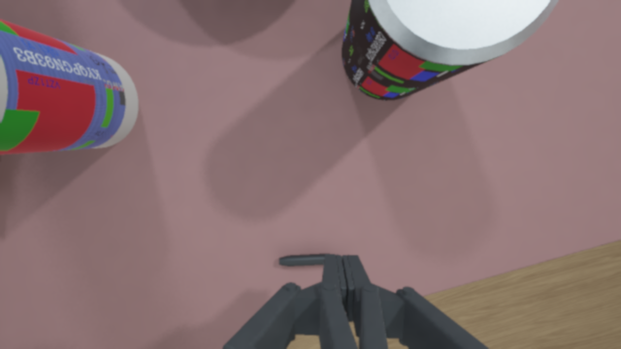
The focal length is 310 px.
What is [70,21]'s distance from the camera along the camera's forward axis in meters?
0.22

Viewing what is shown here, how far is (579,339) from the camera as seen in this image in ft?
3.89

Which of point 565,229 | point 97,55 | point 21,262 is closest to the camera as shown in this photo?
point 97,55

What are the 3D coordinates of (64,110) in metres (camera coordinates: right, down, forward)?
(-0.132, -0.035, 0.164)

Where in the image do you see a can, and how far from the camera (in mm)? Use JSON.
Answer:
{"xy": [431, 40], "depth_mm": 98}

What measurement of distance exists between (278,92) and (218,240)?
0.403ft

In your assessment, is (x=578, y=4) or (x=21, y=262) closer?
(x=578, y=4)

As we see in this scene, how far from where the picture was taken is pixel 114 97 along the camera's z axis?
201 mm

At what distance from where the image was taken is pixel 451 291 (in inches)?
46.54

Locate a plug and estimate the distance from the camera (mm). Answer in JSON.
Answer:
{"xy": [303, 260], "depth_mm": 229}

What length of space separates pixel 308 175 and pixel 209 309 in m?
0.14

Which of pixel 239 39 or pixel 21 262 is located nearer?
pixel 239 39

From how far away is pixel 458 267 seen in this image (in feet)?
0.77

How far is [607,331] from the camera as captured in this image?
1.18m

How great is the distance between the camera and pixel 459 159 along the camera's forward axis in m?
0.22

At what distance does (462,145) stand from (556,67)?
8.1cm

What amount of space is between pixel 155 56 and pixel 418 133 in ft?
0.65

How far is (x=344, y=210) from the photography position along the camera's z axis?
23.1 centimetres

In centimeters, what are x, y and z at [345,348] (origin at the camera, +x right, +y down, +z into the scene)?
(1.0, 4.9, 8.6)
